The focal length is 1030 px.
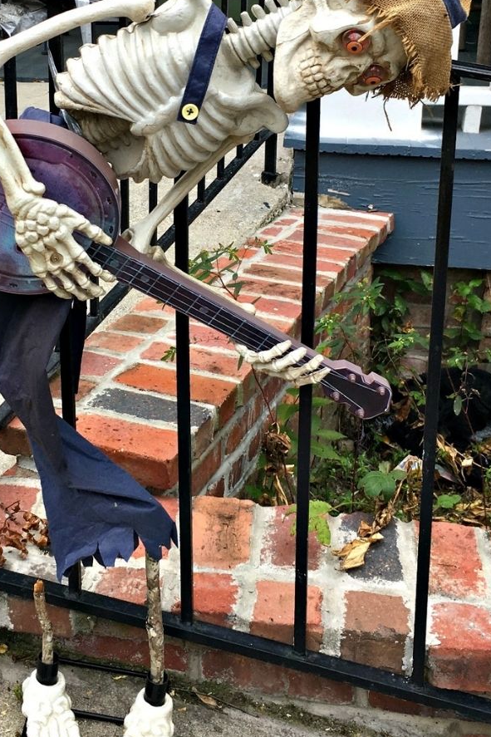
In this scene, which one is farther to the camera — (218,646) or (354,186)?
(354,186)

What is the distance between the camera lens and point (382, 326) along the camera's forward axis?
11.4ft

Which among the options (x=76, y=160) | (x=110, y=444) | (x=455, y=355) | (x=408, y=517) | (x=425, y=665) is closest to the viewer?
(x=76, y=160)

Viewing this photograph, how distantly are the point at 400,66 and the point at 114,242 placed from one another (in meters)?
0.43

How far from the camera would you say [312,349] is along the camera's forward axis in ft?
4.87

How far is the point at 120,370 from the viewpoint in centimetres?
223

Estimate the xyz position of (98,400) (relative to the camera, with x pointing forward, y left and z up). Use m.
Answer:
(2.10, 0.30, -0.06)

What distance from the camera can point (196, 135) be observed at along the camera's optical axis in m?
1.31

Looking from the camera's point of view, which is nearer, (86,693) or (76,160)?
(76,160)

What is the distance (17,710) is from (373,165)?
2072 millimetres

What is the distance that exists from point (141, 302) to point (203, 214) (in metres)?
0.69

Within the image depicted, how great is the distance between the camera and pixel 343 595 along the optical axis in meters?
1.74

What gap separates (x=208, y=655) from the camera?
5.74ft

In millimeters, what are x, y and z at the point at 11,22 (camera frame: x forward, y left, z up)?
(1445, 339, 500)

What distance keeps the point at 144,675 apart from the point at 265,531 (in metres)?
0.32

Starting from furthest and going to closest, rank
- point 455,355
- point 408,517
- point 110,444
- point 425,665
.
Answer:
point 455,355 → point 408,517 → point 110,444 → point 425,665

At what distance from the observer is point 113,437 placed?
1974mm

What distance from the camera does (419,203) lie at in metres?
3.27

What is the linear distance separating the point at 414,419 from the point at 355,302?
0.52m

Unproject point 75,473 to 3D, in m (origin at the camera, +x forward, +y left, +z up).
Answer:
(1.44, 0.24, -0.14)

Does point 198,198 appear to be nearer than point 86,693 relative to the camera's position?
No

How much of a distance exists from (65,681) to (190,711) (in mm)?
209

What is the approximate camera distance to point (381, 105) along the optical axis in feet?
10.6
